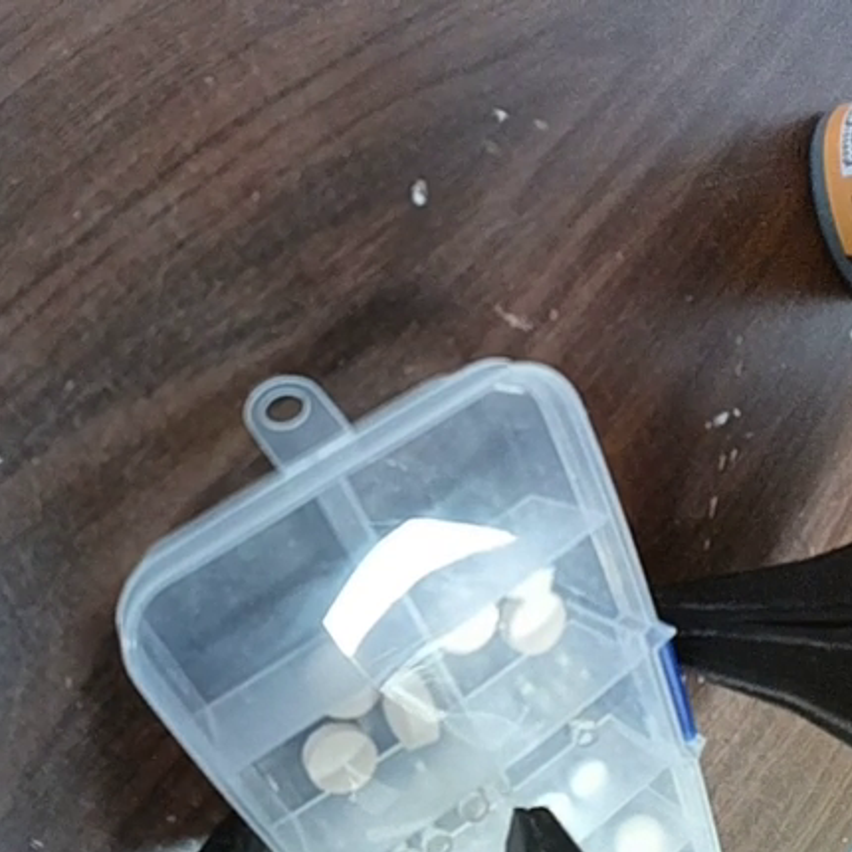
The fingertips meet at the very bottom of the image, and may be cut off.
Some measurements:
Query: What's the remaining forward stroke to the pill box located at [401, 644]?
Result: 1.6 centimeters
